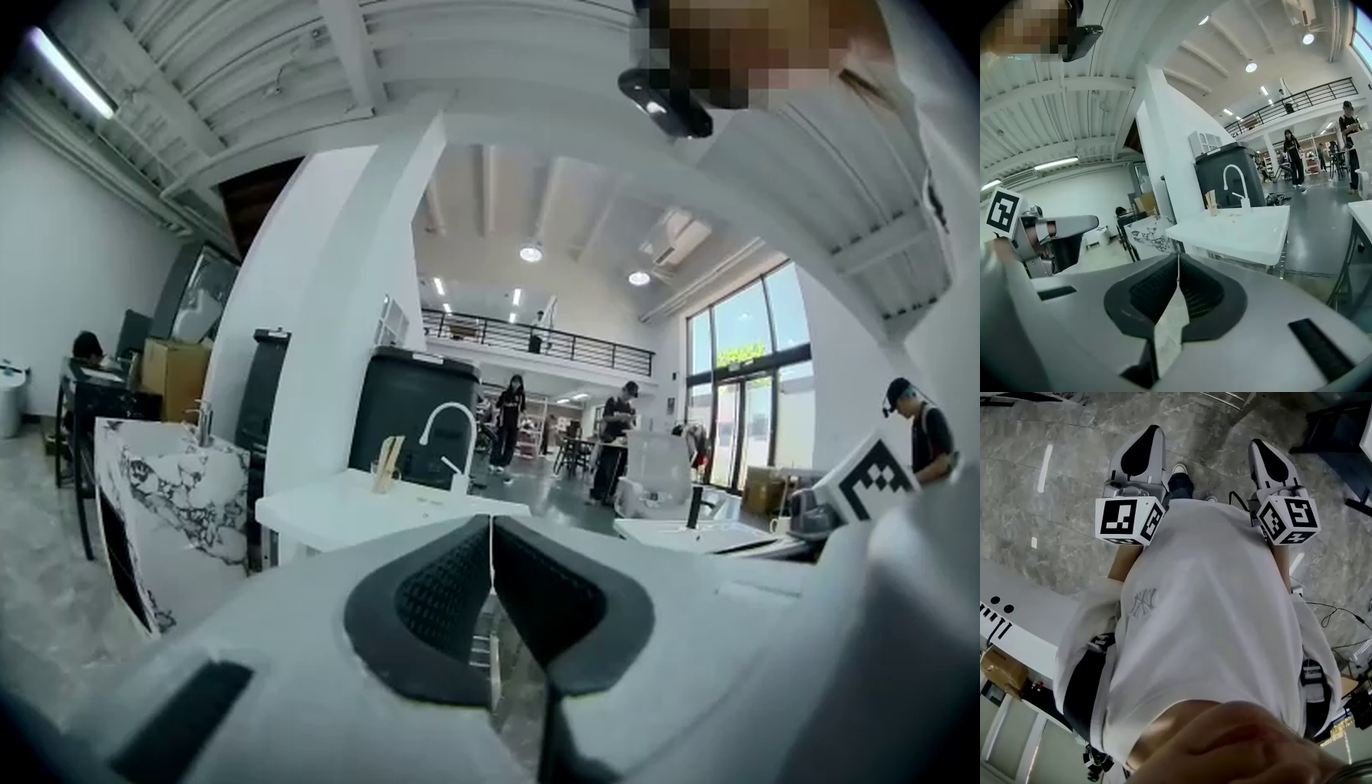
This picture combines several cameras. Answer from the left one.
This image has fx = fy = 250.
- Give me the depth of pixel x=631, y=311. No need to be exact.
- Somewhere near 622 cm.
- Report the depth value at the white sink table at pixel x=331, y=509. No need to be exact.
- About 57 cm from the camera.
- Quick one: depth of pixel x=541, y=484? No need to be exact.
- Pixel x=541, y=484 sits about 353 cm away.
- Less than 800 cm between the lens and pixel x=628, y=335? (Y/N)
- Y
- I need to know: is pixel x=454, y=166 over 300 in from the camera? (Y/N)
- N
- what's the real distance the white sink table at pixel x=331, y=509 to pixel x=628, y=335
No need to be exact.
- approx 721 cm
